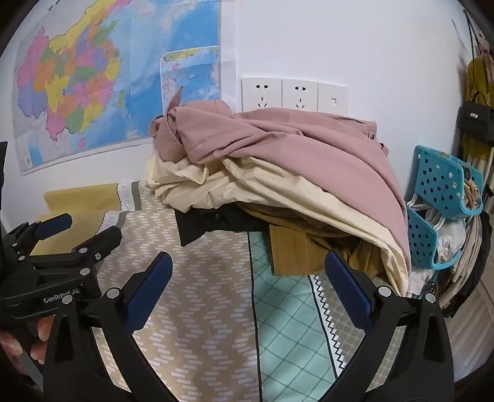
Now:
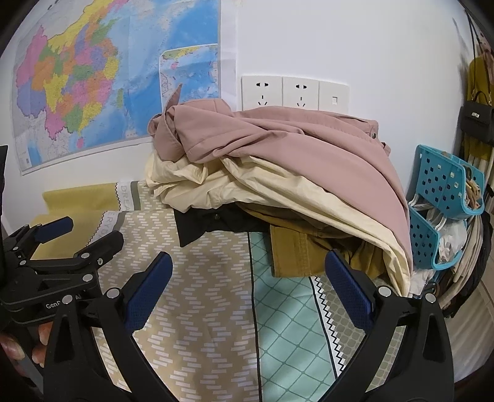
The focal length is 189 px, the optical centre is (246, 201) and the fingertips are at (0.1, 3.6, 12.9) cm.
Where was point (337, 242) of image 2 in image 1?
[336, 241]
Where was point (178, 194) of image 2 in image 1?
[179, 194]
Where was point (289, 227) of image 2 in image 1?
[288, 226]
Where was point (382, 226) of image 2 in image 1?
[380, 225]
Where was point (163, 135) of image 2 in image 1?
[164, 136]
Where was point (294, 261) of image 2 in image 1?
[293, 260]
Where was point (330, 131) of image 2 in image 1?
[329, 132]
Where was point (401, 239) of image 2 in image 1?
[399, 238]
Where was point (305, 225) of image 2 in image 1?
[304, 224]
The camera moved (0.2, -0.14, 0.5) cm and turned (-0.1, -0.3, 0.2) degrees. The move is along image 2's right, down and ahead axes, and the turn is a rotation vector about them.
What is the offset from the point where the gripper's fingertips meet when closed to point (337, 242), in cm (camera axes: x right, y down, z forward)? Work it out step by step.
Match in image 1: (336, 241)
Lens distortion: too large to triangulate
Depth by eye: about 25.0 cm
Right of the camera: about 13.3 cm
Down from the camera: about 6.0 cm
From the fingertips = (right, down, depth) - fingertips = (13.3, 6.0, 25.0) - (0.1, 3.6, 12.9) = (13.2, 2.4, 12.1) cm
Between the fingers? no
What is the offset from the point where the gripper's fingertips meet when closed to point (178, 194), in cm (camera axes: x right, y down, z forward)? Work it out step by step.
Match in image 1: (179, 194)
Lens distortion: small
With the camera's turn undone = (179, 194) rotated by (0.1, 0.3, -0.2) degrees = (180, 194)
Shift in x = 180 - 178 = 2 px, too small to triangulate
Depth by eye: about 30.9 cm
Right of the camera: about -11.8 cm
Down from the camera: about -1.2 cm
From the fingertips = (right, down, depth) - fingertips = (-11.8, -1.2, 30.9) - (0.1, 3.6, 12.9) = (-11.9, -4.8, 18.0) cm
Between the fingers? no
